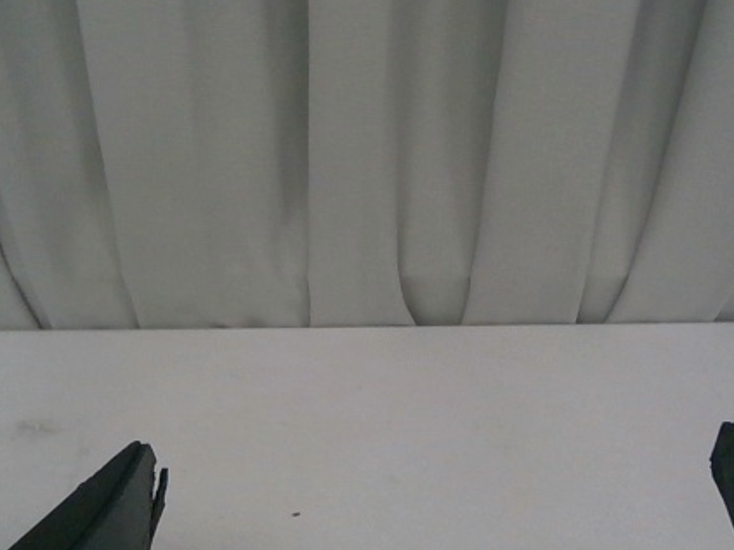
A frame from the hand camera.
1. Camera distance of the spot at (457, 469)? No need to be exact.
454 millimetres
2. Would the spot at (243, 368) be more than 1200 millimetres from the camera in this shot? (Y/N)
N
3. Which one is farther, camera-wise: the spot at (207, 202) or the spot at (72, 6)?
the spot at (207, 202)
